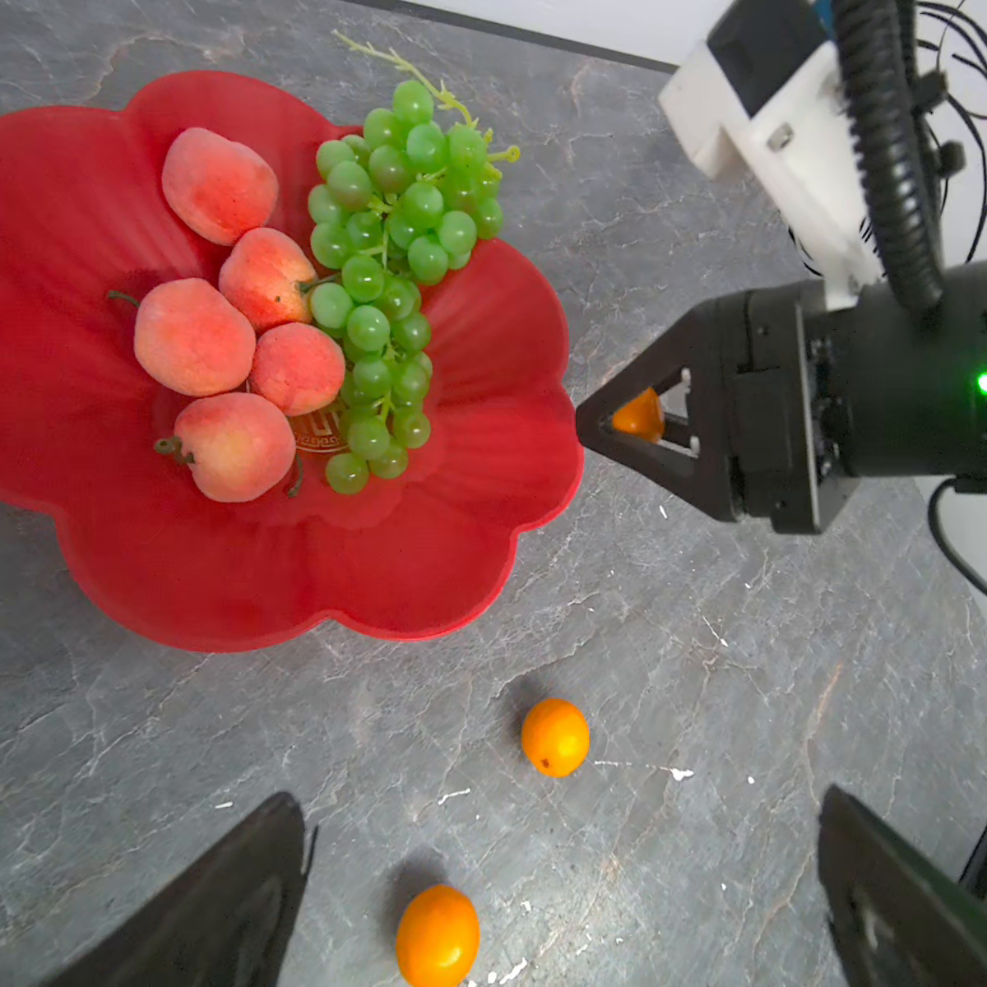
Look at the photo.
Is the red fruit bowl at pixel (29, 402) on the gripper's right or left side?
left
Along the gripper's pointing direction, how far is the fingertip plane from the peach at pixel (220, 183)? A rough figure will do.
roughly 8 inches
vertical offset, wrist-cam image, gripper line to the red fruit bowl
A rough figure will do.
up by 1 inch
For alignment with the peach at pixel (220, 183), what lateral step should the arm take? A rough figure will do.
left by 6 inches
If the hand keeps moving straight where it points, how far until the fingertips are level with the red fruit bowl? A rough figure will do.
roughly 5 inches
